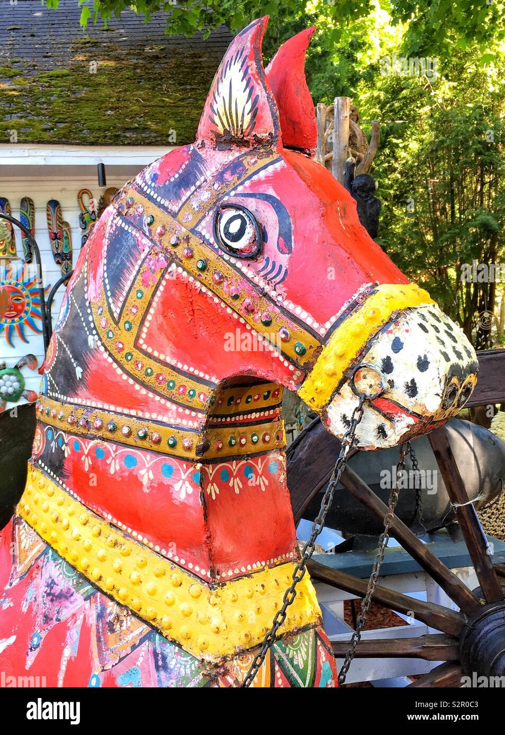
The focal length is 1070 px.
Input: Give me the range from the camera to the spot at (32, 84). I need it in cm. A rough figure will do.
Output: 626 cm.
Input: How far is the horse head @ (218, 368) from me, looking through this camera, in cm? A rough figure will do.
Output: 179 cm.
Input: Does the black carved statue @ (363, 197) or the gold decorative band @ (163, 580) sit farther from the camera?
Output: The black carved statue.
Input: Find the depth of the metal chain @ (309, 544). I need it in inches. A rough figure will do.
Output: 69 in.
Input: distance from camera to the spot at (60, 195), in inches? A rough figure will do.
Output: 256 in.
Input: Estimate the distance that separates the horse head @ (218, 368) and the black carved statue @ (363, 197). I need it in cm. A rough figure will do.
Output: 298 cm.
